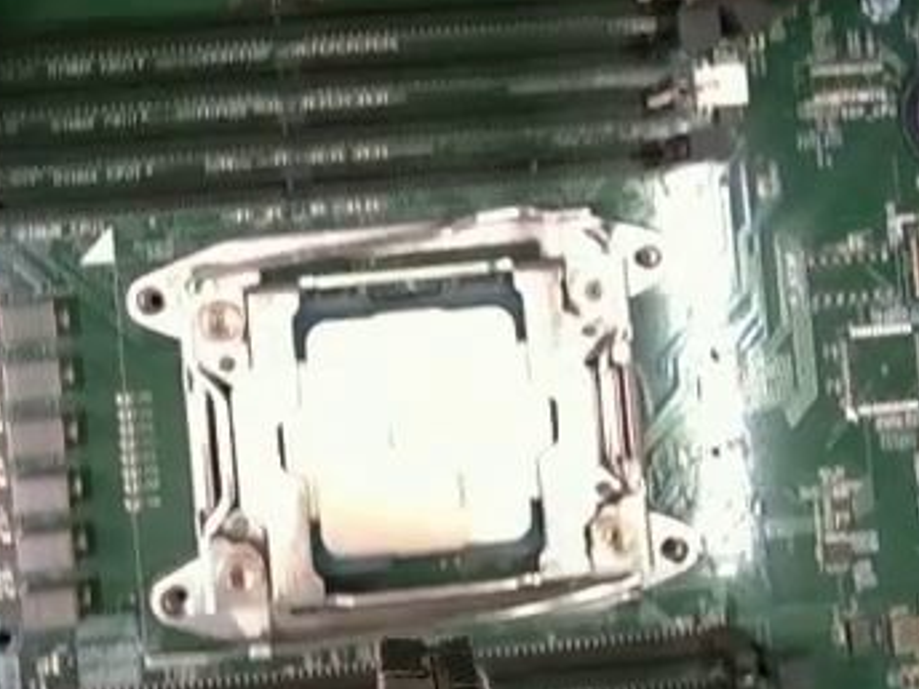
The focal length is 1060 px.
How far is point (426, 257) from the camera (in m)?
0.20
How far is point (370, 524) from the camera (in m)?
0.19
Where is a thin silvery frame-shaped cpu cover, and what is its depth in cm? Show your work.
Location: (415, 263)
Opposite edges: (188, 456), (640, 390)
Size in the image = √((640 - 188)² + (456 - 390)²) = 457 px
Actual size ≈ 8.4 cm
Distance = focal length · actual size / size in the image = 1060 · 8.4 / 457 = 19.5 cm
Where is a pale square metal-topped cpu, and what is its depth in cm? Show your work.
Location: (420, 436)
Opposite edges: (187, 456), (643, 395)
Size in the image = √((643 - 187)² + (456 - 395)²) = 460 px
Actual size ≈ 8.5 cm
Distance = focal length · actual size / size in the image = 1060 · 8.5 / 460 = 19.6 cm
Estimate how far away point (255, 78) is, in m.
0.20
